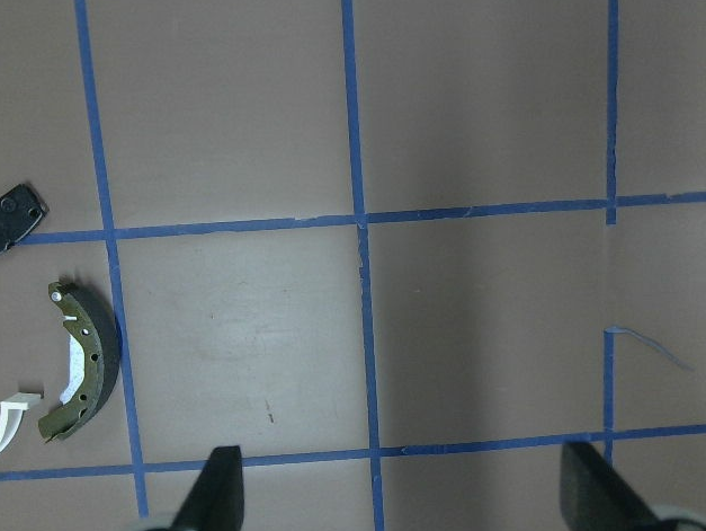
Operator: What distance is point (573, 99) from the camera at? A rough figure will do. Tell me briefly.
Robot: In camera coordinates, point (573, 99) has a depth of 484 mm.
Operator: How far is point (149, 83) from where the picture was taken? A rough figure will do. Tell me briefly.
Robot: Looking through the camera, point (149, 83) is about 476 mm away.
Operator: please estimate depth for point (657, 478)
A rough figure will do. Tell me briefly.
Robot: From the lens, point (657, 478) is about 537 mm away.
